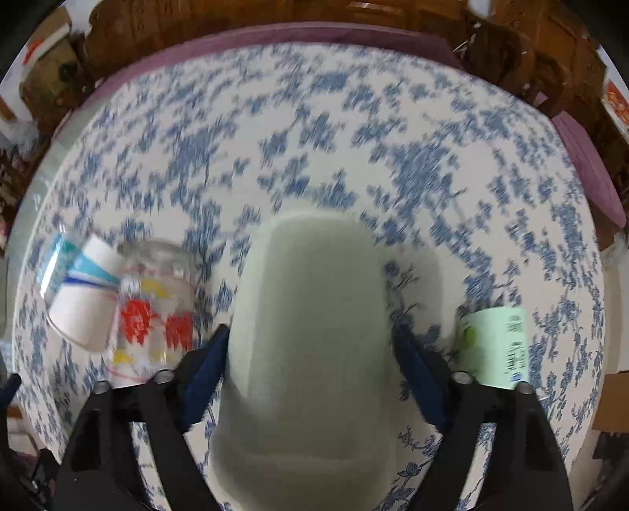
Operator: Along the viewing direction, how far away is the point at (267, 400), in inches? Answer in a sentence.
Robot: The camera sees the point at (267, 400) at a depth of 3 inches.
Operator: Camera distance of the point at (344, 297), in inches? Answer in a sentence.
Robot: In this image, the depth of the point at (344, 297) is roughly 4 inches.
Operator: Is the point at (137, 204) farther from the camera than the point at (276, 330)?
Robot: Yes
Operator: Report the point-to-point distance between the point at (344, 297) and the point at (267, 400). (in inches) Answer in a sentence.
Robot: The distance of the point at (344, 297) from the point at (267, 400) is about 2 inches.
Operator: Which object has the greater depth, the point at (199, 146) or the point at (143, 291)? Answer in a sentence.
Robot: When the point at (199, 146) and the point at (143, 291) are compared by camera distance, the farther is the point at (199, 146).
